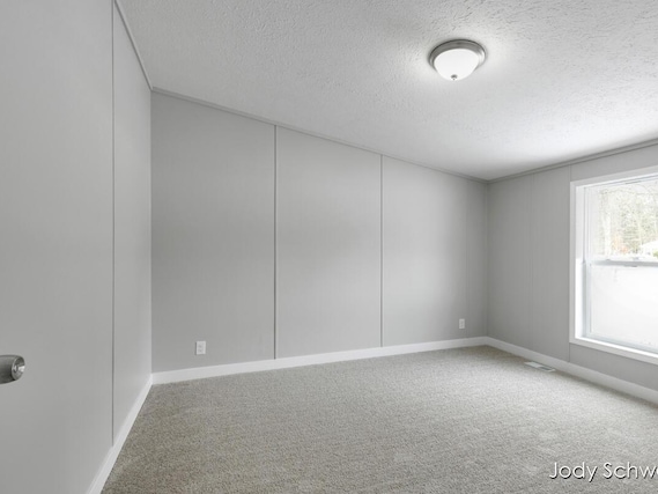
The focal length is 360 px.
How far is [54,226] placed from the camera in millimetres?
1407

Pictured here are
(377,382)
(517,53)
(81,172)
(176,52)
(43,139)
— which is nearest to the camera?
(43,139)

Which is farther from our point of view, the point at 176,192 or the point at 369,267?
the point at 369,267

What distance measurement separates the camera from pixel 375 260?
172 inches

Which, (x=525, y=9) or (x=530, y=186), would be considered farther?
(x=530, y=186)

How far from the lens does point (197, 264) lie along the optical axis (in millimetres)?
3583

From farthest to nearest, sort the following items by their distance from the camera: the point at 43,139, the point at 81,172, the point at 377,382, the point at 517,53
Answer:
the point at 377,382 → the point at 517,53 → the point at 81,172 → the point at 43,139

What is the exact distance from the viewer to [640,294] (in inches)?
128

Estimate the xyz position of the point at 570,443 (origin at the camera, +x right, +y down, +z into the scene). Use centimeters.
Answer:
(163, 132, 235)

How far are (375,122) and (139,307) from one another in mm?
2692

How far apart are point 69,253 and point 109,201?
2.15 ft

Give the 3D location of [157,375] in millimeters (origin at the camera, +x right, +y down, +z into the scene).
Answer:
(-1616, 1216, 3428)

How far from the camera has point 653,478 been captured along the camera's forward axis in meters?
2.01

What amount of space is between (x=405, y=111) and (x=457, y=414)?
8.50ft

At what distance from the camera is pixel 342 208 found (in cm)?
422

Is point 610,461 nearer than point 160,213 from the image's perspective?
Yes

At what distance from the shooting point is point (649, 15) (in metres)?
1.71

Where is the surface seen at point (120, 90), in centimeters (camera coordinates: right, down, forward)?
(-136, -102, 238)

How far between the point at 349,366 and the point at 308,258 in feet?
4.21

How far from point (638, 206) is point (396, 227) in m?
2.40

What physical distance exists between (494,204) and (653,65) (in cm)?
290

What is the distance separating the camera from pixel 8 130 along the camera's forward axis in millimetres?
1102

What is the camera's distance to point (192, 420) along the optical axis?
105 inches
